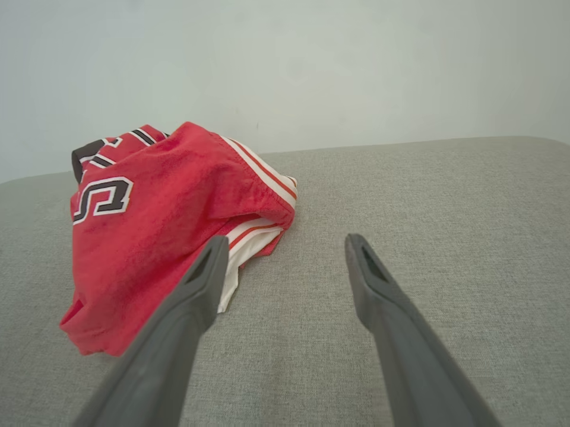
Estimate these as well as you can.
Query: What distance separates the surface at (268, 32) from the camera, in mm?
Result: 553 millimeters
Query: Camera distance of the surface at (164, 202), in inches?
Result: 7.5 inches
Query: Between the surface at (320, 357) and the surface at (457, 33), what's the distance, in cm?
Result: 60.0 centimeters
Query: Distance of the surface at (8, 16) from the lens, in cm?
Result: 58.9 centimeters
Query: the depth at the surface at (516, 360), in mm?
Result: 155 millimeters
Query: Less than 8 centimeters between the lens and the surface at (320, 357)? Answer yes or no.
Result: No
